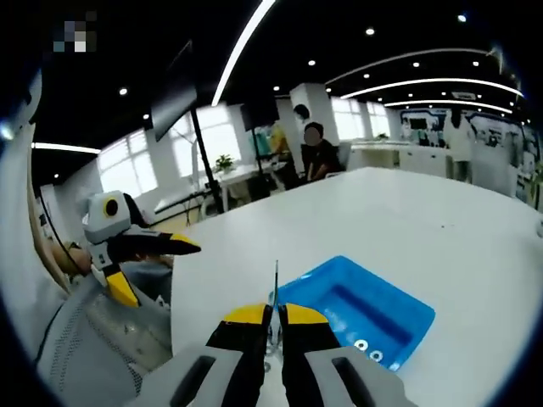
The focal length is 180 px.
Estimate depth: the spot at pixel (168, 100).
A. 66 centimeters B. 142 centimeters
A
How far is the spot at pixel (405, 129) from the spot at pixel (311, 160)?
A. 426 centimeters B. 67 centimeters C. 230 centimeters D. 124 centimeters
A
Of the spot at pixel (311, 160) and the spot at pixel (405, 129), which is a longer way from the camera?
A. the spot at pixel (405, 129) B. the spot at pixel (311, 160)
A
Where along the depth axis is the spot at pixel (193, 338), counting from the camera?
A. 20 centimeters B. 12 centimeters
A
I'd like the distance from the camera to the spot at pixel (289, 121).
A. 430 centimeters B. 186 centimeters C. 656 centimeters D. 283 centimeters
A
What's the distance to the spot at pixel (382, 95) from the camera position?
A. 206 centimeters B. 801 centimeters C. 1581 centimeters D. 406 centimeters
D
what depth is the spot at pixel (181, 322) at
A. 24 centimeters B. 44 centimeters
A
